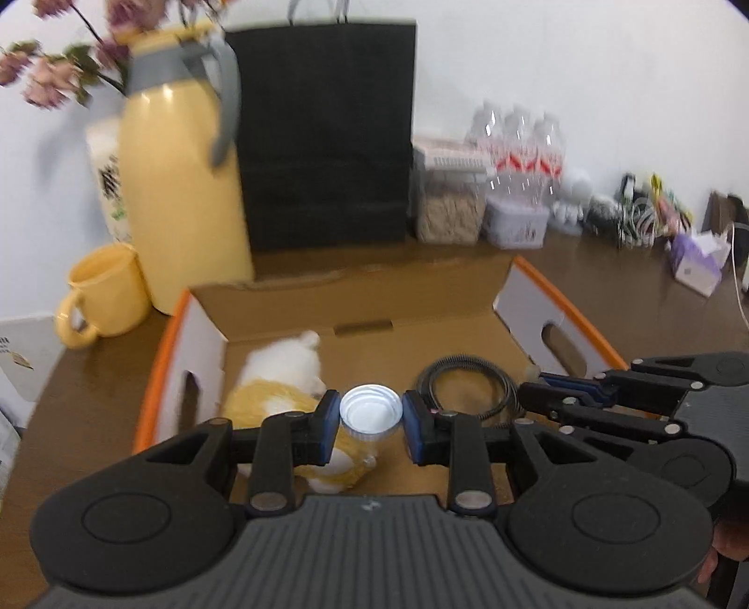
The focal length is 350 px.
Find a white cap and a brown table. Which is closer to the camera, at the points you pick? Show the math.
White cap: pixel (370, 412), depth ≈ 13.4 cm
Brown table: pixel (608, 291), depth ≈ 43.9 cm
Comparison: 13.4 < 43.9
Answer: white cap
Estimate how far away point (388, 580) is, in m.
0.040
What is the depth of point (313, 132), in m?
0.411
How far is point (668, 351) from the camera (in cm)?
33.0
